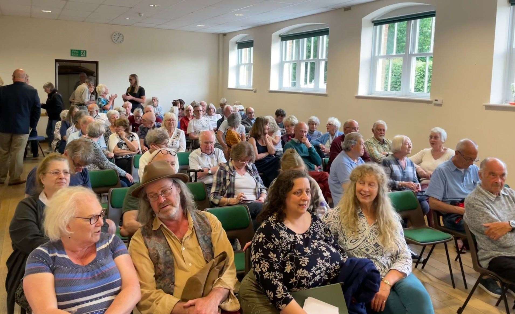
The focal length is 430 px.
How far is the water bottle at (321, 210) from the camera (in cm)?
321.1
